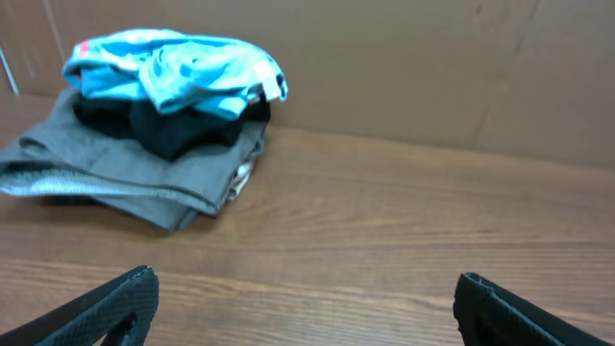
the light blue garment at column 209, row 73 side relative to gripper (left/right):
left
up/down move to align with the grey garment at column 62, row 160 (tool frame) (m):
0.05 down
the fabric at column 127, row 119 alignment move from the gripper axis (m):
0.21 left and 0.03 down
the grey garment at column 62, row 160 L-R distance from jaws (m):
0.25 left
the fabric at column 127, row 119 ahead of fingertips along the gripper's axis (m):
0.28
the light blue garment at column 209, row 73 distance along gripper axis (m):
0.29
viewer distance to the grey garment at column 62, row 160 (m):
0.31
